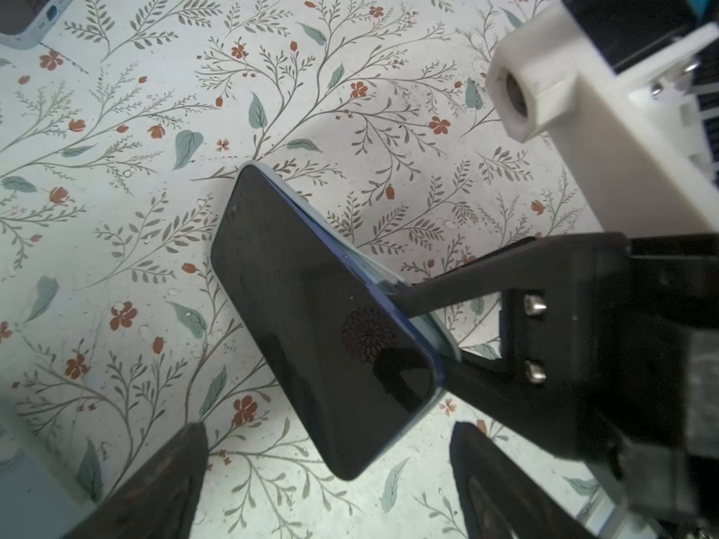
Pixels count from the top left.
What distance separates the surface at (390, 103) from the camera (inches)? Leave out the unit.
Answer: 10.5
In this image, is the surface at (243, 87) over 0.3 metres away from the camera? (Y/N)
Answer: N
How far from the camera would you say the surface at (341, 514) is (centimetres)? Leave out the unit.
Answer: 18.1
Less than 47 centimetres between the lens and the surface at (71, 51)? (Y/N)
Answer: Y
